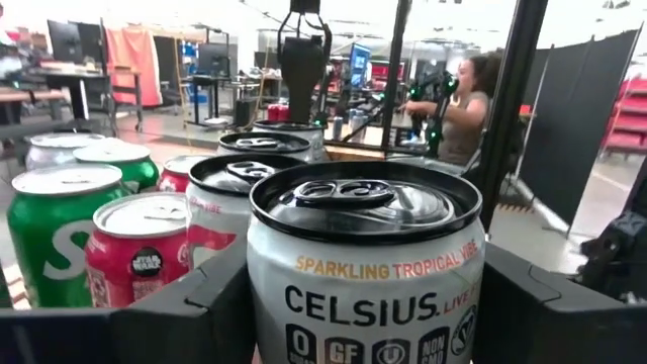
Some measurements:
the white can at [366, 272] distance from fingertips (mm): 47
